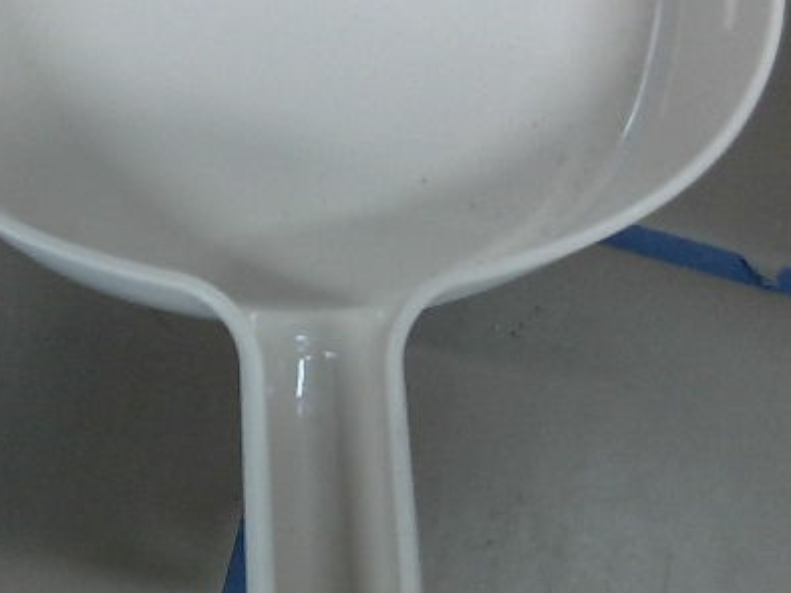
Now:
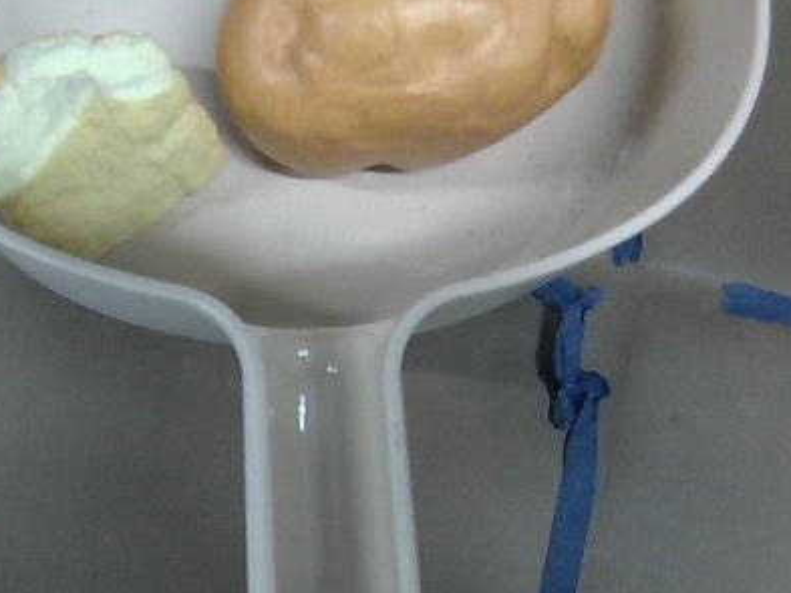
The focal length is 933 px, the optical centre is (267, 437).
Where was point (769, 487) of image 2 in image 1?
[450, 337]
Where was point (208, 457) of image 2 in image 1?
[0, 292]
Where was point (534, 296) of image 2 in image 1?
hidden
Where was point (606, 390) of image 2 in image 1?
hidden
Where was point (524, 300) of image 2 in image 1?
hidden
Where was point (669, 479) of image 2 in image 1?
hidden
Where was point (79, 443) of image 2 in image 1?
out of view
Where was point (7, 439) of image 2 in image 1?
out of view
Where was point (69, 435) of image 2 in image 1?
out of view
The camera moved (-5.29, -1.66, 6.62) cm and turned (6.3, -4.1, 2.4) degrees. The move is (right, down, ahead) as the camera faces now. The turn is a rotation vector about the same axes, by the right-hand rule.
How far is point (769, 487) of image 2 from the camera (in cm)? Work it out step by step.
In image 1: (450, 337)
Lens distortion: small
Without the rotation = (450, 337) rotated by (-6.3, 4.1, -2.4) degrees = (517, 430)
Disparity in x = 517 − 769 = -252 px
Pixels from centre = 517 − 267 = 250 px
Depth = (focal length × move right − pixels from centre × move ahead) ÷ disparity = (933 × (-5.29) − 250 × 6.62) ÷ (-252) = (-4935.57 − 1655) ÷ (-252) = -6590.57 ÷ (-252) = 26.2 cm
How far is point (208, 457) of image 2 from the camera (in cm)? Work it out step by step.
In image 1: (0, 292)
Lens distortion: small
Without the rotation = (0, 292) rotated by (-6.3, 4.1, -2.4) degrees = (70, 407)
Disparity in x = 70 − 208 = -138 px
Pixels from centre = 70 − 267 = -197 px
Depth = (focal length × move right − pixels from centre × move ahead) ÷ disparity = (933 × (-5.29) − (-197) × 6.62) ÷ (-138) = (-4935.57 − (-1304.14)) ÷ (-138) = -3631.43 ÷ (-138) = 26.3 cm
